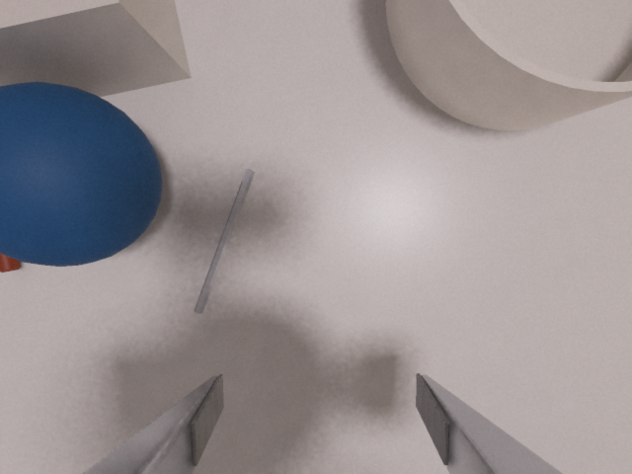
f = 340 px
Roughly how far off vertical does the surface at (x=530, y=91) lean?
around 2°

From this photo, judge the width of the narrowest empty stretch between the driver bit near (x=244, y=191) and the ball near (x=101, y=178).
around 3.0cm

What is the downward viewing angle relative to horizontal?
around 86°

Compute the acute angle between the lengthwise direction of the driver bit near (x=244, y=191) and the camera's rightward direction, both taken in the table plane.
around 69°

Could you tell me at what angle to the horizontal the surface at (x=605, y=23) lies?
around 0°

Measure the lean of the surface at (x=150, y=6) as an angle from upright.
around 0°

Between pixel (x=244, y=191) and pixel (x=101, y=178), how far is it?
around 6.1cm

